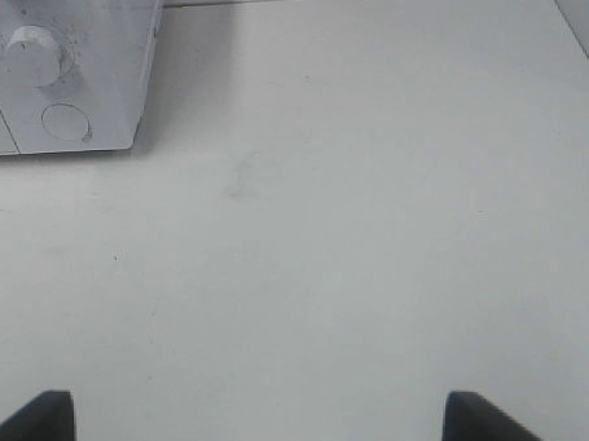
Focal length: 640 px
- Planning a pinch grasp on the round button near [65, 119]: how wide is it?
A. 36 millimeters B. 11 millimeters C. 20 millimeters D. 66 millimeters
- A.
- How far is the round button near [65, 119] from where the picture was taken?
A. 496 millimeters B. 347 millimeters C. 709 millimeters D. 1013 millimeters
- A.
